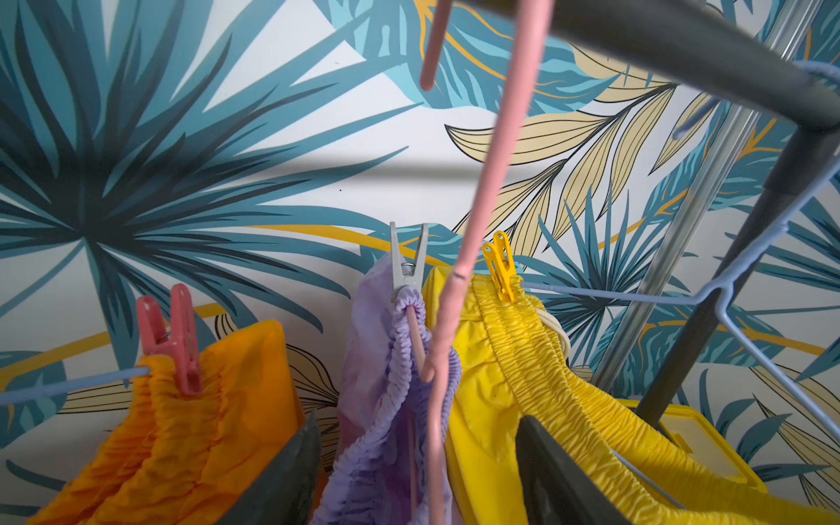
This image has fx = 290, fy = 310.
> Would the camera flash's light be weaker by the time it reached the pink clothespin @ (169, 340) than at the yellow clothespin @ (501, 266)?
no
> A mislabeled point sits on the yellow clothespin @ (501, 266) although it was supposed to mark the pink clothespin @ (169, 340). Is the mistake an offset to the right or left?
right
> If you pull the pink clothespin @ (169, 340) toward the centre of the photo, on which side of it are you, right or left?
right
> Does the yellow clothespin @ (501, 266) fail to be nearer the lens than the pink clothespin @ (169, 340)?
yes
